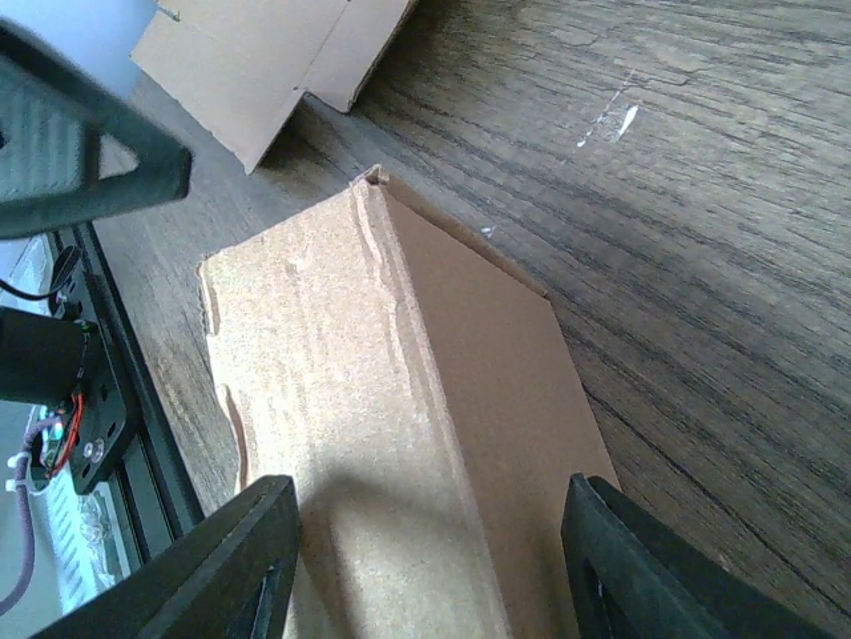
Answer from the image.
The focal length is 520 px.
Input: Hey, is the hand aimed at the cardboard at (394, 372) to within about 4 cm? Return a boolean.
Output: true
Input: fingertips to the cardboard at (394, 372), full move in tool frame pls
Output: left by 0.7 cm, then up by 2.4 cm, then forward by 0.9 cm
